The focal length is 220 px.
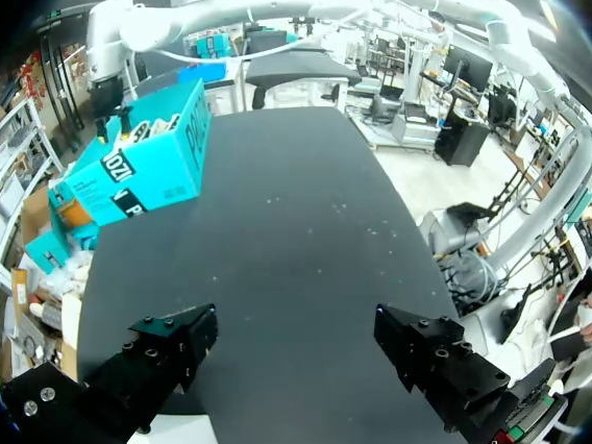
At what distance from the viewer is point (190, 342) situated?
2.75 inches

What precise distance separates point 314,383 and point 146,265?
33.0 centimetres

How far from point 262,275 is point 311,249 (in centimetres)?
8.7

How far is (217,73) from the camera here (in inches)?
43.62

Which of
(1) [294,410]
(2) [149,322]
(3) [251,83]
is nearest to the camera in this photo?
(2) [149,322]

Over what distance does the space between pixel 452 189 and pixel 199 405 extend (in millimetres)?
2131

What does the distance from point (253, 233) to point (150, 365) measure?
31.8 cm

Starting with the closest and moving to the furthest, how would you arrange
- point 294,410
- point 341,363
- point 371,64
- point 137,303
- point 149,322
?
1. point 149,322
2. point 294,410
3. point 341,363
4. point 137,303
5. point 371,64

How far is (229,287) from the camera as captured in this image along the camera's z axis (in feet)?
1.000

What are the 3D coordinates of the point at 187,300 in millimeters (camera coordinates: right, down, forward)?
(-164, 117, 288)

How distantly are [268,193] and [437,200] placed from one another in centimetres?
158.0

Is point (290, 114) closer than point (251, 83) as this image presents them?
Yes

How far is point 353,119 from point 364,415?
2.347 m

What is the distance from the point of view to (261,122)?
61.9 cm

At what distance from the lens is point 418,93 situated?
5.494 feet

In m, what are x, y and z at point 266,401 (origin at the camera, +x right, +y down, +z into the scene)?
(-0.037, 0.223, 0.205)

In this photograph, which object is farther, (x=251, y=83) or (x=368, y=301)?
(x=251, y=83)

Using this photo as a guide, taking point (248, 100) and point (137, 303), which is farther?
point (248, 100)

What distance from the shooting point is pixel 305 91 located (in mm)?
2788

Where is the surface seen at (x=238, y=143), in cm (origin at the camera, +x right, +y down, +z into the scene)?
(-15.1, -20.8, 54.3)

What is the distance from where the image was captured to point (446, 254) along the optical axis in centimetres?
90.9

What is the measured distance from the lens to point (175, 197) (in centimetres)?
39.1

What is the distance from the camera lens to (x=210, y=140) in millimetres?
559
